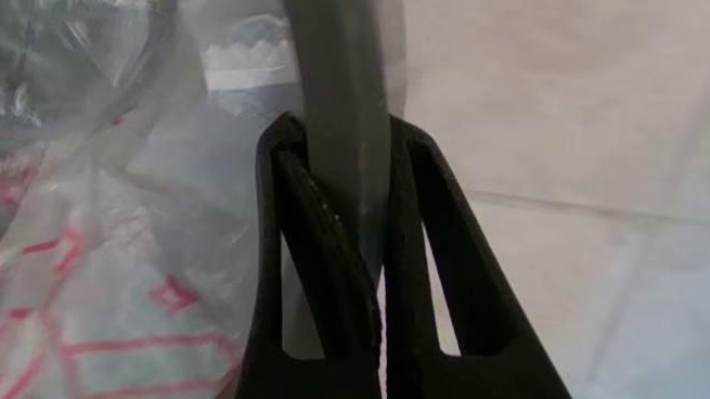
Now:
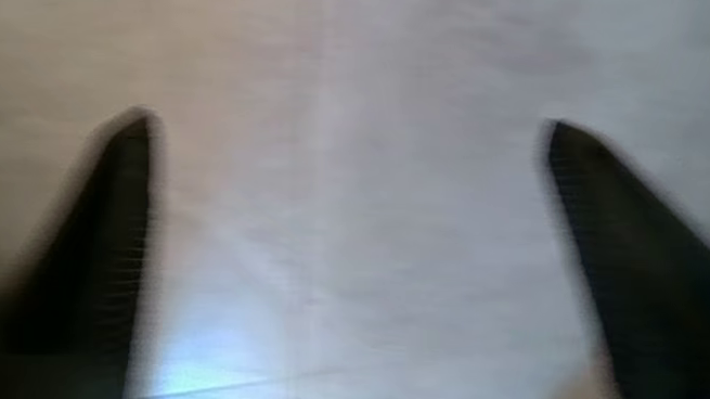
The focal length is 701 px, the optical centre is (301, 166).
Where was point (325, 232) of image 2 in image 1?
out of view
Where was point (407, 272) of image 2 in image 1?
out of view
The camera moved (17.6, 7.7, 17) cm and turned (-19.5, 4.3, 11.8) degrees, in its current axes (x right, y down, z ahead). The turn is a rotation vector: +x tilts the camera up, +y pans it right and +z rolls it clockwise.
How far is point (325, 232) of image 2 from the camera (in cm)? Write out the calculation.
Match in image 1: out of view, so can't triangulate
Estimated depth: about 55.1 cm
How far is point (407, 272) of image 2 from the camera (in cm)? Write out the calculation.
Match in image 1: out of view, so can't triangulate
Estimated depth: about 60.6 cm
